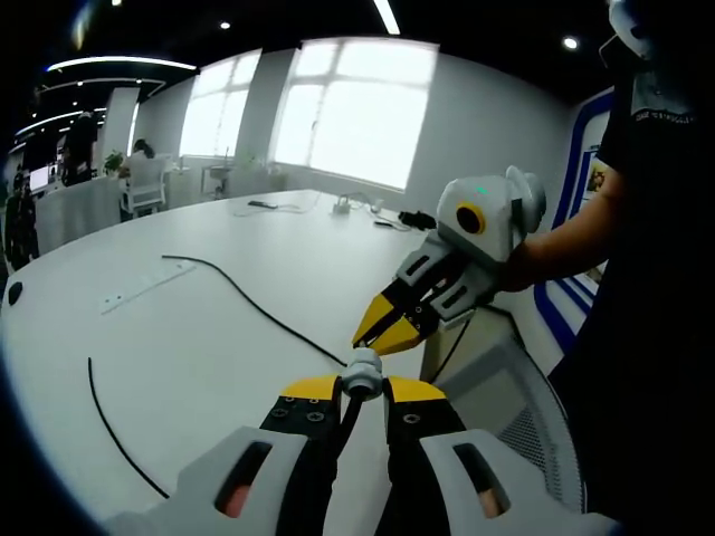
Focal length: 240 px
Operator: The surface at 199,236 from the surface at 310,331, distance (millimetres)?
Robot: about 570 mm
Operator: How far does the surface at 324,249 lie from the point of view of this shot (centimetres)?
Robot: about 80.0 cm
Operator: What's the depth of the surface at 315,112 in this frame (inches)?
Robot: about 91.8 in
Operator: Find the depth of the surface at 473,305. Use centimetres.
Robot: about 17.8 cm
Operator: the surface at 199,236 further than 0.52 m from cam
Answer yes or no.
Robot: yes
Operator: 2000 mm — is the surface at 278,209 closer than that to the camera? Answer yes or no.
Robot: yes
